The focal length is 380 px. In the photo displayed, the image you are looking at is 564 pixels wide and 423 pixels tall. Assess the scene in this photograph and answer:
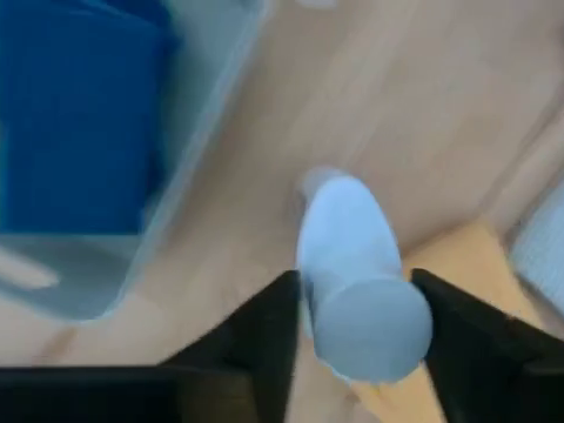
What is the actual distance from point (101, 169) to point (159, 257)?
9.0cm

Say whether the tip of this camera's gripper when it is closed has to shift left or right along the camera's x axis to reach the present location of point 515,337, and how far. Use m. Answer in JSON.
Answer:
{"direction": "right", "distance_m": 0.020}

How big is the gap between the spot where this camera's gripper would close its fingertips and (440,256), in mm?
174

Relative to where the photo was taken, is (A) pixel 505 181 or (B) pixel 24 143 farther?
(A) pixel 505 181

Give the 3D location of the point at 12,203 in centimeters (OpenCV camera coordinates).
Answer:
(-13.9, -0.4, 20.9)

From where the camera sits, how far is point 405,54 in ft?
0.843

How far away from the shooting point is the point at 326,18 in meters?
0.254

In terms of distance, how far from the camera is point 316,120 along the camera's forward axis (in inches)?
10.47

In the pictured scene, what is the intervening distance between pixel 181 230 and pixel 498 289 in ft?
0.758

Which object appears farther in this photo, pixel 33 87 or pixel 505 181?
pixel 505 181

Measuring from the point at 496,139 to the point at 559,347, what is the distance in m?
0.247

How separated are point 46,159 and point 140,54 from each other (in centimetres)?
7.3

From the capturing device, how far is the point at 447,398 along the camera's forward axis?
0.261ft

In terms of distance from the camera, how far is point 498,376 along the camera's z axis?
5.9 cm

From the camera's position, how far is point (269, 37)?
0.842 ft

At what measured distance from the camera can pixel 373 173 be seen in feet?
0.889

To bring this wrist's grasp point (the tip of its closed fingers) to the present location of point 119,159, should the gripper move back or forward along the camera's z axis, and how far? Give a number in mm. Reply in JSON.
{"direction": "forward", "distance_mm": 108}

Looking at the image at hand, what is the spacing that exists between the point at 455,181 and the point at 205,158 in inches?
7.15

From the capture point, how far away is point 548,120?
0.261 m

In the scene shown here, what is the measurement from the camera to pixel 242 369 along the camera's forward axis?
2.24 inches

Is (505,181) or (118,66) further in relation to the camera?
(505,181)

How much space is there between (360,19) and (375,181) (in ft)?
0.364

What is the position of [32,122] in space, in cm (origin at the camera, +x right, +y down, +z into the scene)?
(-12.4, -4.4, 20.1)

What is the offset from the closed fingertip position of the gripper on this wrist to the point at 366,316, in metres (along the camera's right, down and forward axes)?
(-0.001, 0.003, -0.024)

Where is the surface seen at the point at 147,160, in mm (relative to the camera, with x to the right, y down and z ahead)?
(-75, -29, 223)
